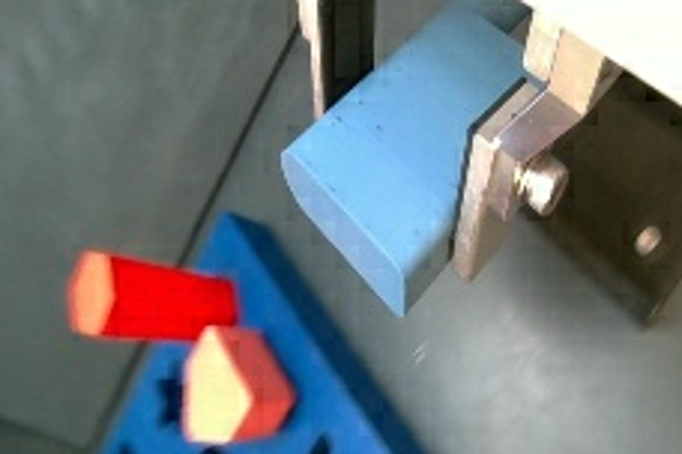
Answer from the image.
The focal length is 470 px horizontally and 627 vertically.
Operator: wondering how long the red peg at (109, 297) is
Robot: 10.5 cm
